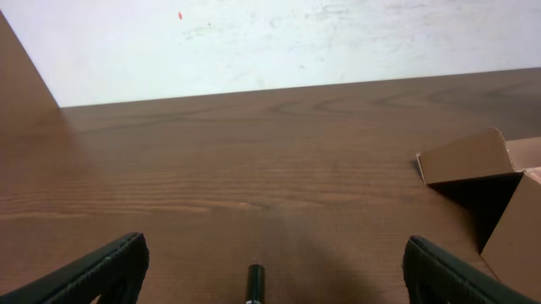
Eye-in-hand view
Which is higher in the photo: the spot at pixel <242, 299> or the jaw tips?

the jaw tips

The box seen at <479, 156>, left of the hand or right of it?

right

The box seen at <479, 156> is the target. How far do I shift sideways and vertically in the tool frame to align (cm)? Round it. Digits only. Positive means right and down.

18, 3

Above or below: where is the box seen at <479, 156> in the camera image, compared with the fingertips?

above

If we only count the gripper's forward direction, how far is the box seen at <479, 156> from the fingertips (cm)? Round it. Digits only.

13

